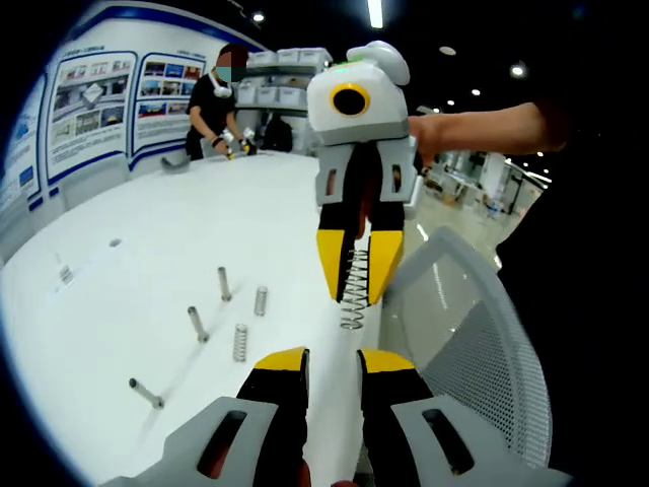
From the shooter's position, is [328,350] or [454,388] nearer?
[454,388]

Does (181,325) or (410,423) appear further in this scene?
(181,325)

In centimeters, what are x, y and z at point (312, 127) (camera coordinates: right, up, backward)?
(-1.3, 9.7, -15.3)

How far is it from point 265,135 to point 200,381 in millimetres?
2587

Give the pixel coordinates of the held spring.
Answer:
(353, 288)

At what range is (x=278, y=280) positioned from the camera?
36.2 centimetres

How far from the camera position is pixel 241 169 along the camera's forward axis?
3.288 ft

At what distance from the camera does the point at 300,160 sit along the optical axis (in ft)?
4.846

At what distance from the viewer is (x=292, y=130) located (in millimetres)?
2277

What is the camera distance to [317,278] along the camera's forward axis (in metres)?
0.388

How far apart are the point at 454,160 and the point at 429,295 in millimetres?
6521

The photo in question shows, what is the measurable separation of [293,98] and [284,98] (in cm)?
12.1

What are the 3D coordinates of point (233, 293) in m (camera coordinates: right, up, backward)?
(-0.151, -0.071, -0.312)

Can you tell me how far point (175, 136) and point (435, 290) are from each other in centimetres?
280.1

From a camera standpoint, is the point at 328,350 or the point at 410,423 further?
the point at 328,350

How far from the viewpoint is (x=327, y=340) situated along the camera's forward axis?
0.276 m

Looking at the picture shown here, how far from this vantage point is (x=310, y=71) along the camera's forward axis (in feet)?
6.229

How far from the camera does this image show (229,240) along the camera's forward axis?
436 mm
